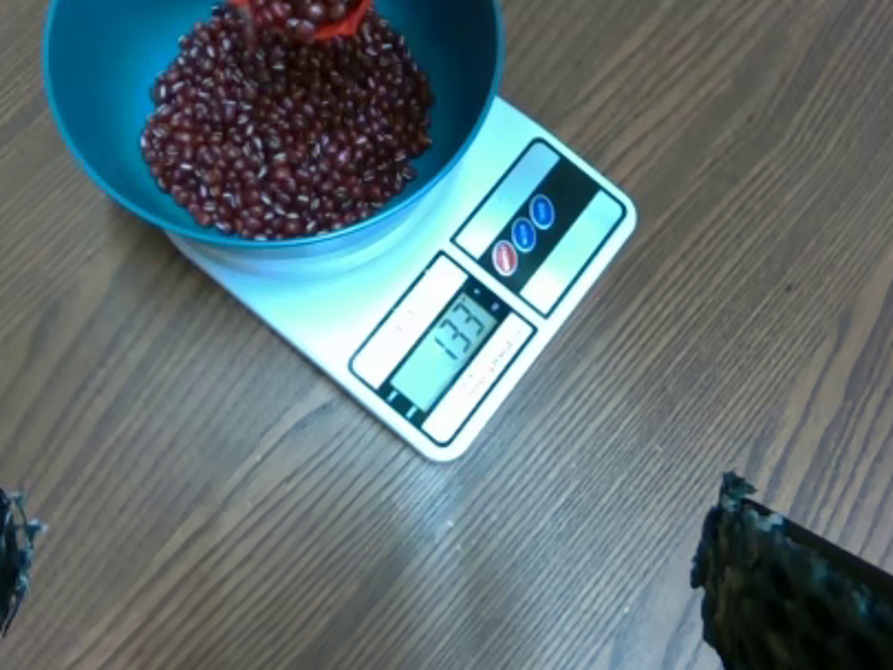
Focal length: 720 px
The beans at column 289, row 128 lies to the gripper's left.
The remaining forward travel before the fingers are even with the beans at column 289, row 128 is 0.226 m.
